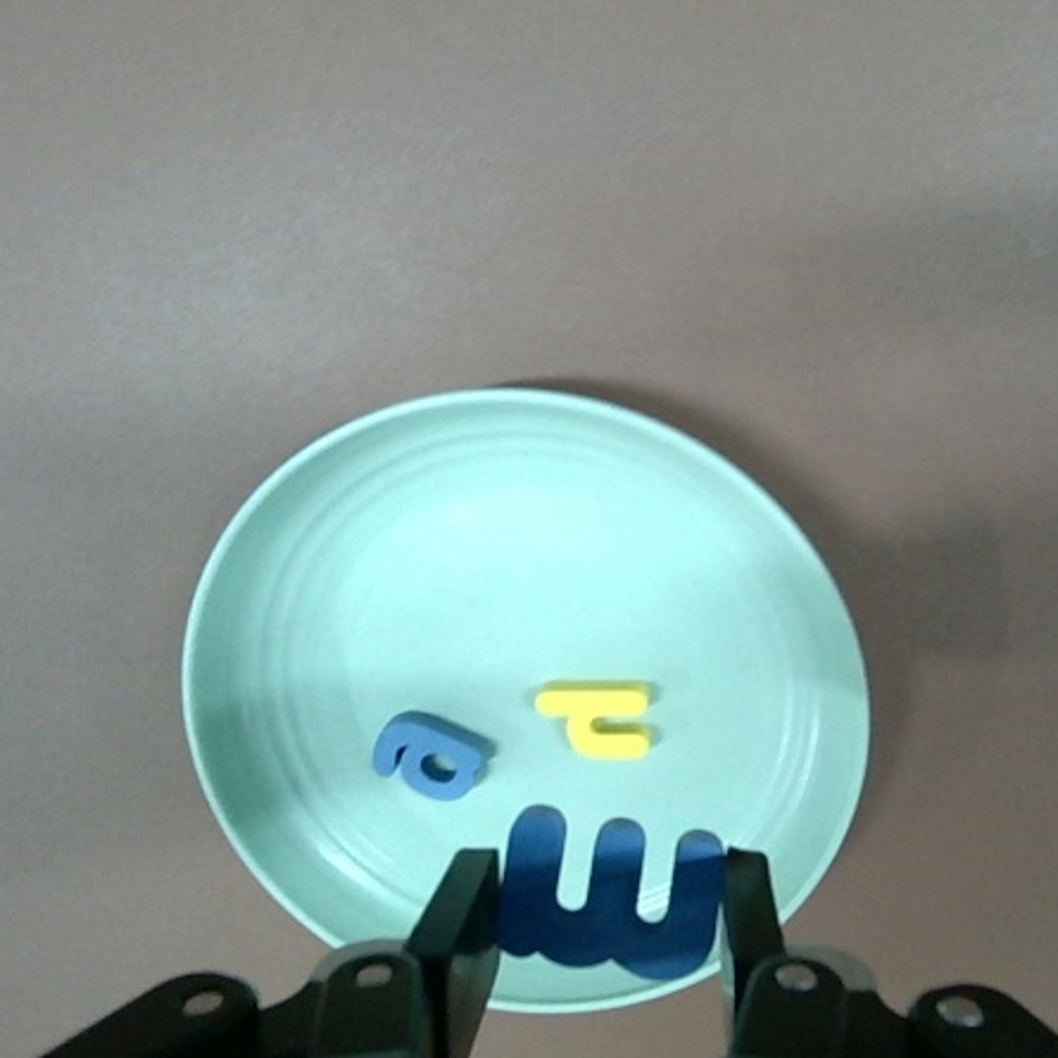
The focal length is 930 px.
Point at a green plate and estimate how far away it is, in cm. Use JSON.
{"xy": [460, 552], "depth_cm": 27.4}
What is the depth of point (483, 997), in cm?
15.0
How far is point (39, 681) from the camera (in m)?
0.300
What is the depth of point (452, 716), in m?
0.292
